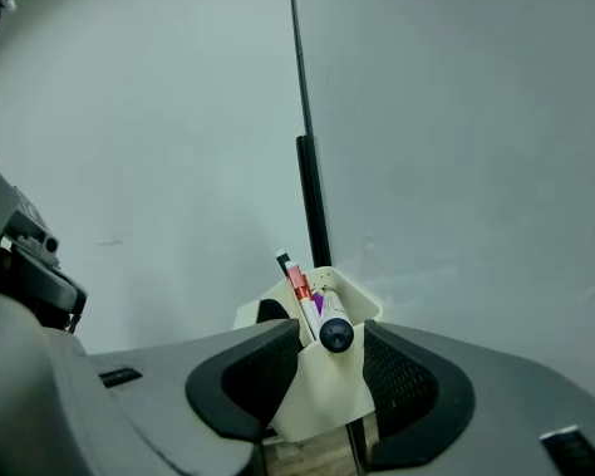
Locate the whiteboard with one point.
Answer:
(497, 157)
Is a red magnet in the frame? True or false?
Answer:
False.
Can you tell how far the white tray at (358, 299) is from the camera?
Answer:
Roughly 5.9 in.
